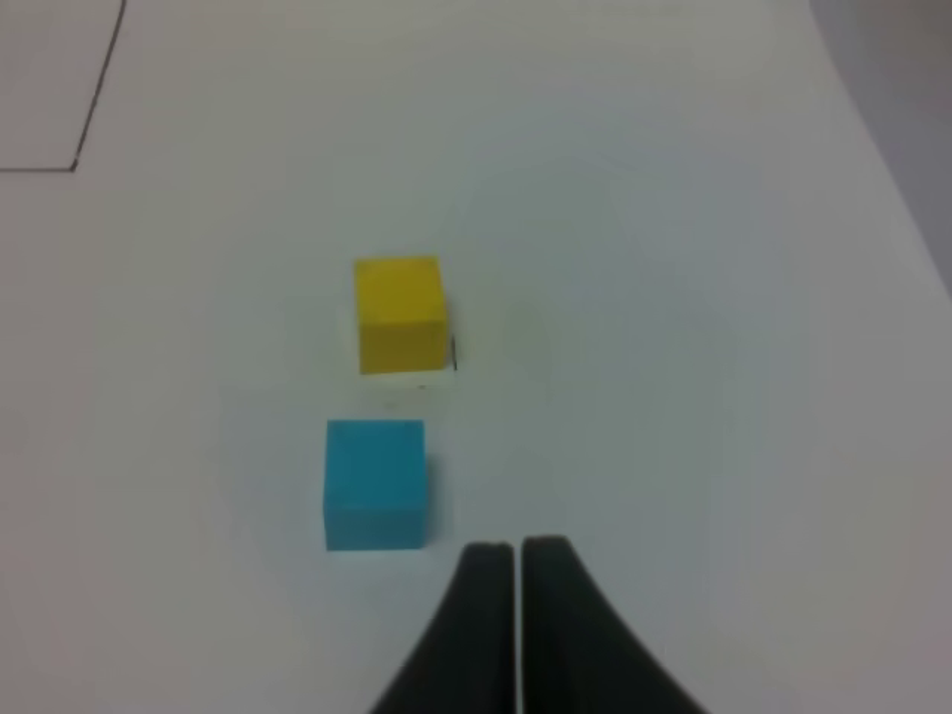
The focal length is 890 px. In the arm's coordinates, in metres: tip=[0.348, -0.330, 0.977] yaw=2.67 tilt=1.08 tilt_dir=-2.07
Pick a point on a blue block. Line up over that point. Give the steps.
Blue block: at (375, 467)
Where the gripper would land: below the image
Offset right in the image ≈ -0.033 m
Offset up in the image ≈ 0.140 m
Image right, in the arm's axes = (cos(yaw), sin(yaw)) = (cos(2.67), sin(2.67)) = (-0.891, 0.454)
Image up, in the arm's axes = (-sin(yaw), cos(yaw)) = (-0.454, -0.891)
Move = offset right × image right + offset up × image up = -0.033 × (-0.891, 0.454) + 0.140 × (-0.454, -0.891) = (-0.034, -0.140) m
Target = tip + move = (0.348, -0.330) + (-0.034, -0.140) = (0.314, -0.470) m
Distance to move = √((-0.034)² + (-0.140)²) = 0.144 m
Lined up to begin with (within 0.02 m)? 0.144 ≥ 0.02, so no
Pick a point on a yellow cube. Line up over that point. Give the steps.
Yellow cube: at (402, 301)
Where the gripper would land: below the image
Offset right in the image ≈ -0.026 m
Offset up in the image ≈ 0.226 m
Image right, in the arm's axes = (cos(yaw), sin(yaw)) = (cos(2.67), sin(2.67)) = (-0.891, 0.454)
Image up, in the arm's axes = (-sin(yaw), cos(yaw)) = (-0.454, -0.891)
Move = offset right × image right + offset up × image up = -0.026 × (-0.891, 0.454) + 0.226 × (-0.454, -0.891) = (-0.079, -0.213) m
Target = tip + move = (0.348, -0.330) + (-0.079, -0.213) = (0.269, -0.543) m
Distance to move = √((-0.079)² + (-0.213)²) = 0.227 m
Lined up to begin with (within 0.02 m)? 0.227 ≥ 0.02, so no
